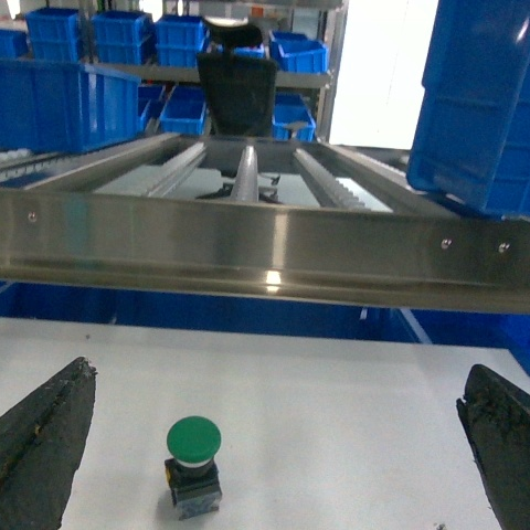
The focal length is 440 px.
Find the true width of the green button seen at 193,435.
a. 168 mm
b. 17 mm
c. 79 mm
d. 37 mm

d

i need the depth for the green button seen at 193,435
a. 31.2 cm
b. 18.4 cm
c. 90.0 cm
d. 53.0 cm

a

